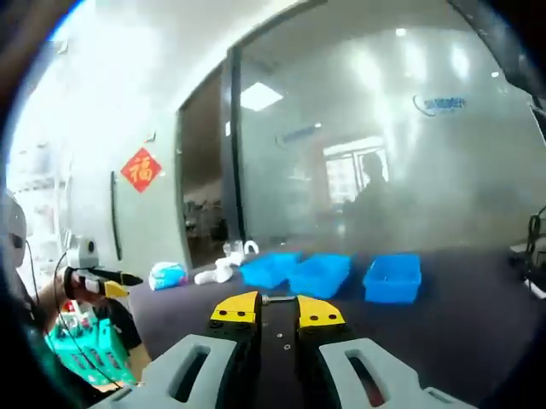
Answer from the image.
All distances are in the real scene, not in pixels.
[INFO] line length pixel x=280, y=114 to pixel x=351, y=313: 86.0 cm
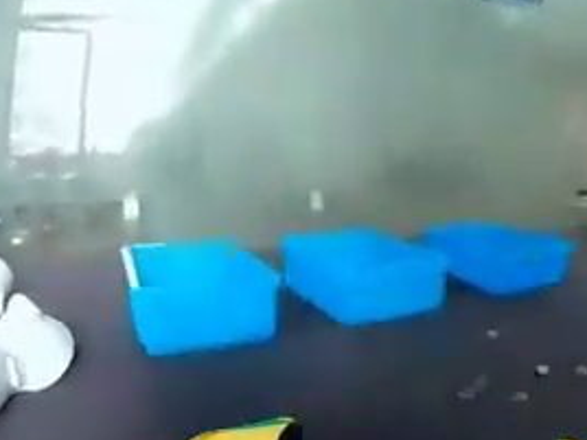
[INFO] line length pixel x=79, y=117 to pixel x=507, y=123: 77.8 cm
